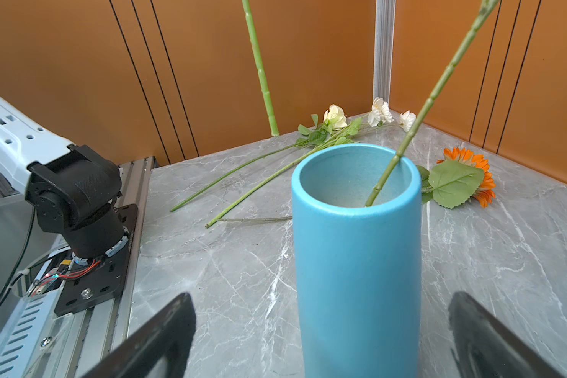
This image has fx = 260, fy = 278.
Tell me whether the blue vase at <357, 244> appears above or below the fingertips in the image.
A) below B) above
B
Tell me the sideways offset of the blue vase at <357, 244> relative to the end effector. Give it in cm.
1.8 centimetres right
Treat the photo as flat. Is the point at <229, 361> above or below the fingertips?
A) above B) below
B
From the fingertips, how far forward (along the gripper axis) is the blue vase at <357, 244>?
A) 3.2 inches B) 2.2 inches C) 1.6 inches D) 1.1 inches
D
